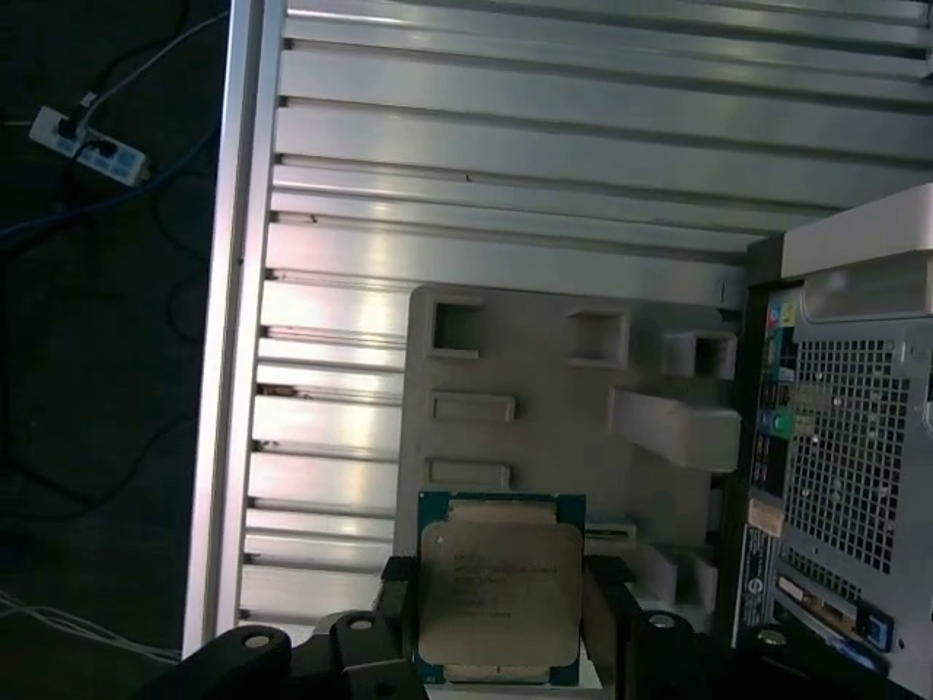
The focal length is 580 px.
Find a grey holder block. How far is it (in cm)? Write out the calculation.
Pixel: (694, 436)
Edge pixels: (668, 462), (680, 401)
Apparent span = √((680 - 668)² + (462 - 401)²) = 62 px
True span ≈ 2.9 cm
Distance from the camera = focal length · true span / apparent span = 580 · 2.9 / 62 = 27.1 cm
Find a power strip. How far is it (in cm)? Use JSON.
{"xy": [127, 166], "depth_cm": 118.2}
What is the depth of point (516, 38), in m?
0.398
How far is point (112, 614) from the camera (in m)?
1.224
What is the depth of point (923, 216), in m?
0.246
